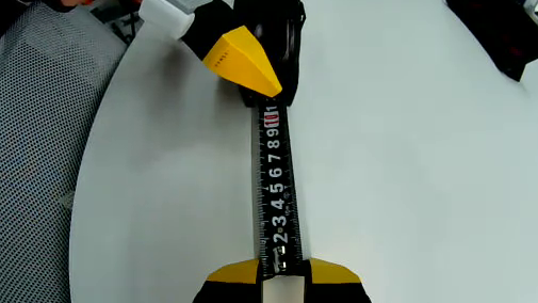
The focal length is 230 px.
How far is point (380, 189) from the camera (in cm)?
15.1
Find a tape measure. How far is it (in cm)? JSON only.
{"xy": [279, 244], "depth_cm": 11.0}
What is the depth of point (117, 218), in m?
0.14
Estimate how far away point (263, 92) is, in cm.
13.9
